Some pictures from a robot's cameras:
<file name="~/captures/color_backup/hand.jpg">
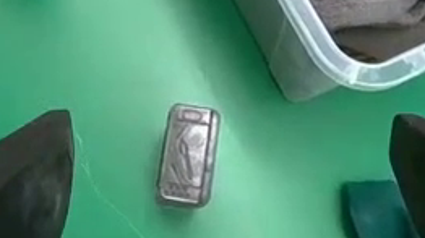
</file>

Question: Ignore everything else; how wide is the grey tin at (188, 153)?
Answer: 3 centimetres

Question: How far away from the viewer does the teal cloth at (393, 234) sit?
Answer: 36 centimetres

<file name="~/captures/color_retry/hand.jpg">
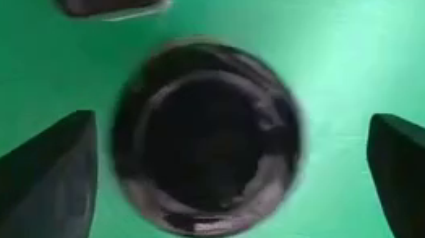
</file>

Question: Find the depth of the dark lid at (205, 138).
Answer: 11 centimetres

